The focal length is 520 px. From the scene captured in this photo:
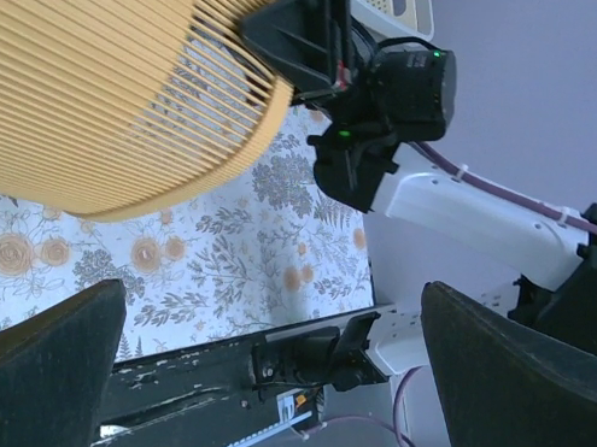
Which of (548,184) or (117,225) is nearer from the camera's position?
(117,225)

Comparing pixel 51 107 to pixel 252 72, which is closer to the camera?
pixel 51 107

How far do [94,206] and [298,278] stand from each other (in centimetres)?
49.2

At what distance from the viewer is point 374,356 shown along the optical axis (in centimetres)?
62.8

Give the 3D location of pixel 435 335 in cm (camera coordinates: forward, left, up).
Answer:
(13.5, -3.6, -2.9)

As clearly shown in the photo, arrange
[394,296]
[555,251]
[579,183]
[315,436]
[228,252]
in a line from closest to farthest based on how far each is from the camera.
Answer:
1. [555,251]
2. [228,252]
3. [315,436]
4. [579,183]
5. [394,296]

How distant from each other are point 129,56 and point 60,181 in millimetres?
88

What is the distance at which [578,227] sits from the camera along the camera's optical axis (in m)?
0.447

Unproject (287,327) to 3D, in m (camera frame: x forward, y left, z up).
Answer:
(0.751, 0.016, -0.150)

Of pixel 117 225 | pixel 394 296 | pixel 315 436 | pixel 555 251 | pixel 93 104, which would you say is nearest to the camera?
pixel 93 104

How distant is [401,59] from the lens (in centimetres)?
41.0

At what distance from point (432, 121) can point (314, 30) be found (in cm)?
12.9

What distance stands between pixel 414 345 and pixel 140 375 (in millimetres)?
306

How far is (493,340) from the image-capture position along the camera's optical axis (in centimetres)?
9.9

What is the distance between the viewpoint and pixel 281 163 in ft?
2.626

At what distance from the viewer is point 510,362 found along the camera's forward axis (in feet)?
0.303

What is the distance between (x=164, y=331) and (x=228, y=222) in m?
0.175

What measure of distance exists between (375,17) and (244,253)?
14.07 inches

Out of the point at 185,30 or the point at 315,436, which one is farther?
the point at 315,436

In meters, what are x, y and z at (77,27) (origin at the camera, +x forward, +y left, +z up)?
(0.216, 0.094, 0.084)

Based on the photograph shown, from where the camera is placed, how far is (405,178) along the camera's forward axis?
45.8 cm

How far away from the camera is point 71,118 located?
245 millimetres

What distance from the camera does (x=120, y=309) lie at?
143mm
